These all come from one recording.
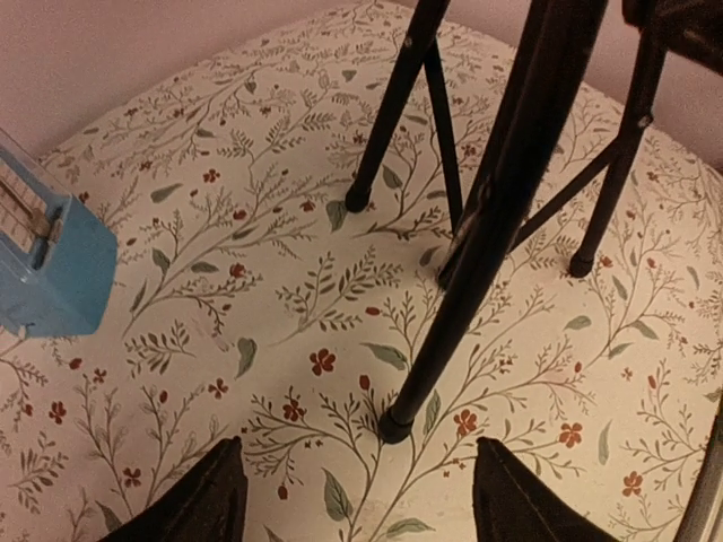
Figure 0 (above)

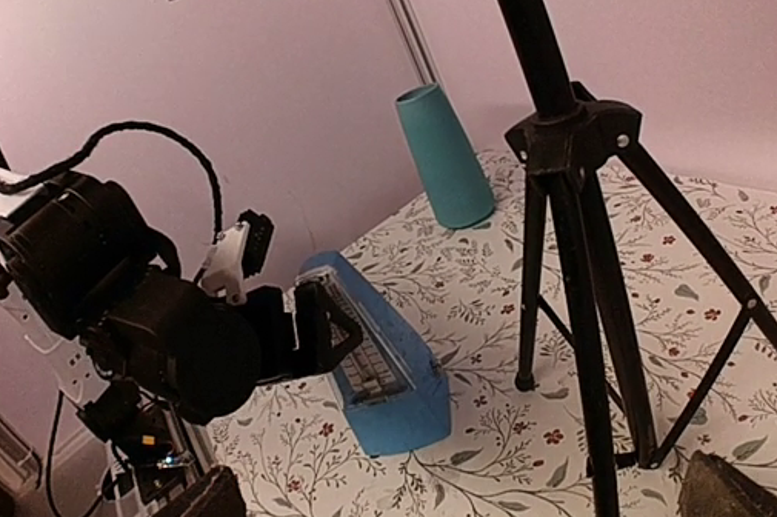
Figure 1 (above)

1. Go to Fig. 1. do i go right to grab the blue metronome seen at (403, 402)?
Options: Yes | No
No
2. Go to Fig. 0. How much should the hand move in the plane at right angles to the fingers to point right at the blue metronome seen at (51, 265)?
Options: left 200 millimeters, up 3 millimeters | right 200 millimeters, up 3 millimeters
left 200 millimeters, up 3 millimeters
